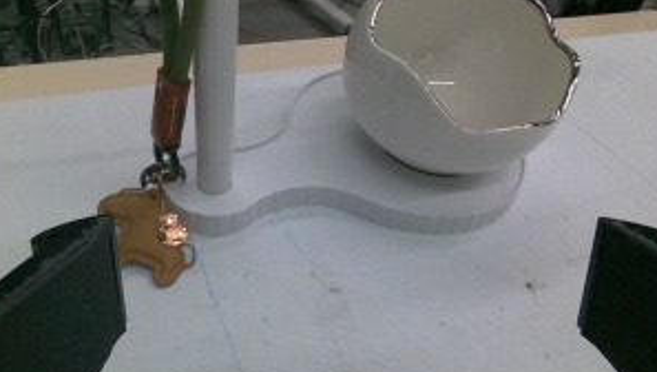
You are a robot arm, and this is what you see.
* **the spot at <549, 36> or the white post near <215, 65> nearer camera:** the white post near <215, 65>
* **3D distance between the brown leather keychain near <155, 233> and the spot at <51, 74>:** 22 centimetres
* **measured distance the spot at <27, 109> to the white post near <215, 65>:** 18 centimetres
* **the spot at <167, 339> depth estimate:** 21 centimetres
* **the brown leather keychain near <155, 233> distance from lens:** 24 centimetres
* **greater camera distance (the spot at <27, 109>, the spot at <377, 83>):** the spot at <27, 109>
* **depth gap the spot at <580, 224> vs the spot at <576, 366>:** 8 centimetres
